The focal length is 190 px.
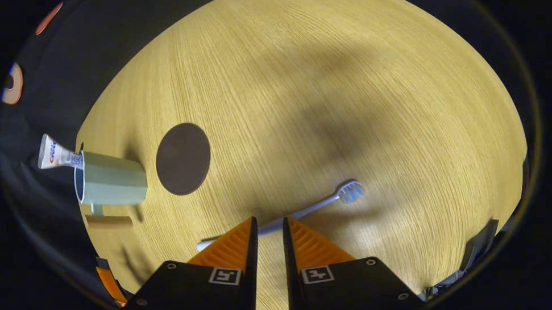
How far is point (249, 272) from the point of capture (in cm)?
7.5

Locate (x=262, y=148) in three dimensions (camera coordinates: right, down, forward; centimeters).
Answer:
(-1.3, -0.7, 17.5)

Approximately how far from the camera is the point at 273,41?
19.1 centimetres

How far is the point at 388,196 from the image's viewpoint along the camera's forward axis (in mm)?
135

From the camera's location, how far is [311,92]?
0.168 m

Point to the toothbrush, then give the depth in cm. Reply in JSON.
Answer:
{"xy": [297, 213], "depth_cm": 15.3}

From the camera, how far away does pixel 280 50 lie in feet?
0.609

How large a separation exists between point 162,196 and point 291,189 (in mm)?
175

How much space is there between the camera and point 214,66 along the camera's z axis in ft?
0.696

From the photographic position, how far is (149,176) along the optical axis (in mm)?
219

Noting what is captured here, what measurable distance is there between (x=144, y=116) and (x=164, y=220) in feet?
0.646

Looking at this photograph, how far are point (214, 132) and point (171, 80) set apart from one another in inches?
6.02

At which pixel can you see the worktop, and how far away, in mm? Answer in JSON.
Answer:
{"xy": [353, 75], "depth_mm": 158}

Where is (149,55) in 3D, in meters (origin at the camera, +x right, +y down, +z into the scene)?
(-0.302, -0.268, 0.292)

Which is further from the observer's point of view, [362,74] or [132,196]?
[132,196]

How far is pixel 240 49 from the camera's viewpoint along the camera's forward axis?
203 mm

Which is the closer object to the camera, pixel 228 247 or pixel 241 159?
pixel 228 247

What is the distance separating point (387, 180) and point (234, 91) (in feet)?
0.630

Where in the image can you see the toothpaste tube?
(54, 154)
